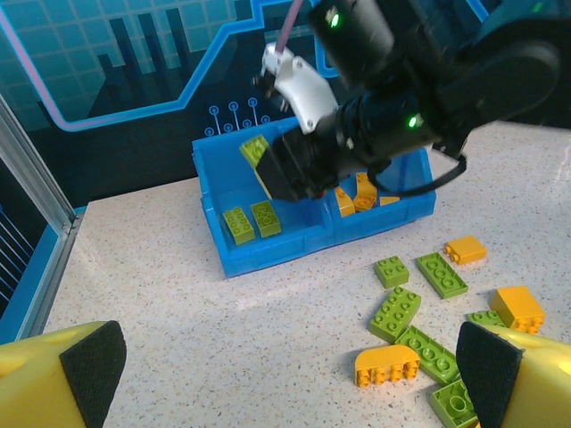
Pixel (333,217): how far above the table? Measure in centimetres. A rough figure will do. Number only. 7
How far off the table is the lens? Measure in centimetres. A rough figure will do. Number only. 36
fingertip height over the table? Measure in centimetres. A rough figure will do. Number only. 27
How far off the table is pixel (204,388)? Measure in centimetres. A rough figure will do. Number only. 0
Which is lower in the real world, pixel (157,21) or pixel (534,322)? pixel (534,322)
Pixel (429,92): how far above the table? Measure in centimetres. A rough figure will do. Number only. 27
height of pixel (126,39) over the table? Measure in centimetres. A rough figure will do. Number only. 27
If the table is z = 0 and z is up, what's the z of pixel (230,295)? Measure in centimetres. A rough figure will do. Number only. 0
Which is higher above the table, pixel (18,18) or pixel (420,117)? pixel (18,18)
